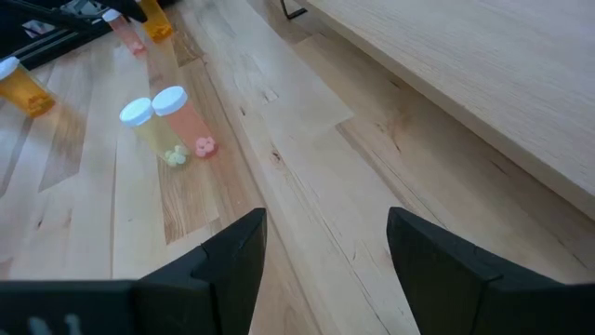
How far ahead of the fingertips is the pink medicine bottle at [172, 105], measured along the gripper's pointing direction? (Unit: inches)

5.1 in

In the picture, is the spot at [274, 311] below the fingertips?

Yes

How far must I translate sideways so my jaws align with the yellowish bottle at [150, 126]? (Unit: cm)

13.1 cm to the left

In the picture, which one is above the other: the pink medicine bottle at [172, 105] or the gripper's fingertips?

The pink medicine bottle at [172, 105]

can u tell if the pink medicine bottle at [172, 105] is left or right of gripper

Left

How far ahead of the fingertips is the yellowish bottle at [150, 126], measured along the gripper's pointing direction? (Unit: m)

0.138 m

